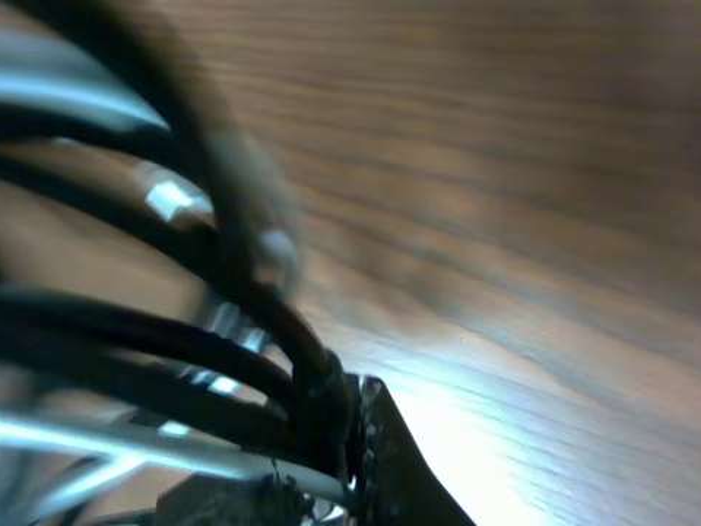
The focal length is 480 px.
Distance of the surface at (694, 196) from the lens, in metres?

approx. 0.144 m

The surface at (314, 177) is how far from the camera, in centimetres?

approx. 19.5 cm

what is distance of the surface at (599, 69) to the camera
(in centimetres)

approx. 15.3 cm

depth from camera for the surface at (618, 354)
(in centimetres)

approx. 15.2 cm

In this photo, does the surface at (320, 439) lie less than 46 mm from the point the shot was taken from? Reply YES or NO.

NO

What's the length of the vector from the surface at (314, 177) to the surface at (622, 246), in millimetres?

approx. 112 mm

